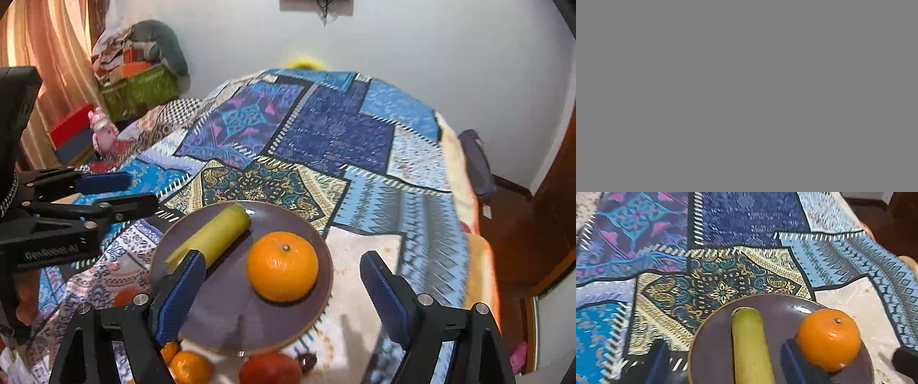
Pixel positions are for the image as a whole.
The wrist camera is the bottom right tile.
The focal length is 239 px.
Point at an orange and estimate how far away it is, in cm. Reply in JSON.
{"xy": [828, 340], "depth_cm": 20.7}
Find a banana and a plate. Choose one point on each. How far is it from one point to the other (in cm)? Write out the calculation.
Banana: pixel (754, 365), depth ~ 19.8 cm
Plate: pixel (710, 374), depth ~ 21.1 cm
Gap in the image plane ~ 4.2 cm
Depth gap = 21.1 - 19.8 = 1.3 cm
Distance = sqrt(gap in the image plane**2 + depth gap**2) = sqrt(4.2**2 + 1.3**2) = 4.4 cm
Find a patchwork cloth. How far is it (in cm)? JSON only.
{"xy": [656, 235], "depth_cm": 36.0}
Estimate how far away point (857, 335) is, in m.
0.212
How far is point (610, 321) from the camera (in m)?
0.260
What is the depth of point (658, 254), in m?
0.335
